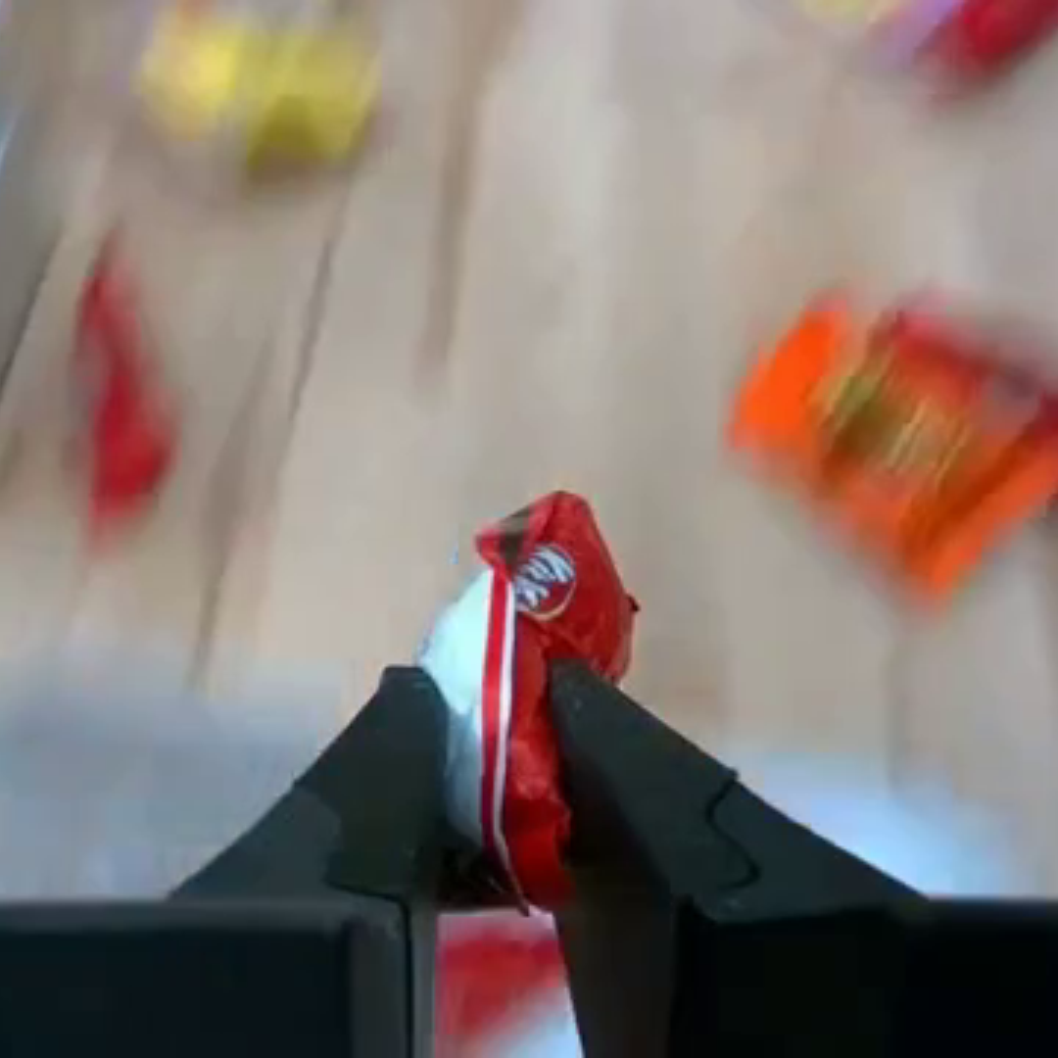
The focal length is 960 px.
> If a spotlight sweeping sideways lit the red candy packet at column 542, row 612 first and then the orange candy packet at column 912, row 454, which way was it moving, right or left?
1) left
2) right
2)
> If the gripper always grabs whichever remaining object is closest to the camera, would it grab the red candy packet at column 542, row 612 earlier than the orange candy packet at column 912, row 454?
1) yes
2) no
1)
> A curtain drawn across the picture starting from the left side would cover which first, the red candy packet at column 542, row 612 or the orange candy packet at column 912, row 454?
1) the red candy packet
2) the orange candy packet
1)
